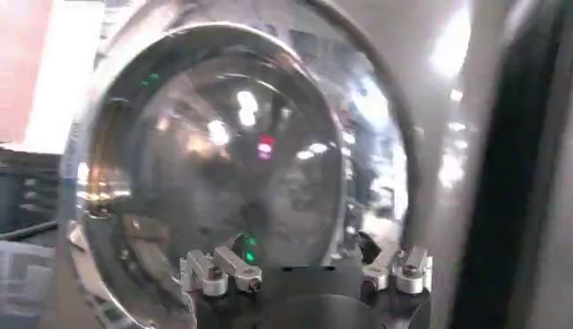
* **3D dist the point at (x=512, y=157) to the point at (x=452, y=244):** 0.12 meters.
* **camera range to the point at (x=466, y=186):** 0.33 meters.
* **the point at (x=415, y=225) camera range:** 0.32 meters.
* **the point at (x=548, y=299) camera range:** 0.29 meters.
* **camera depth of the point at (x=452, y=244):** 0.33 meters.
* **sensor-to-point at (x=496, y=223) distance:** 0.33 meters.
* **camera-to-point at (x=549, y=153) distance:** 0.31 meters.
* **the point at (x=512, y=157) observed depth:** 0.33 meters.
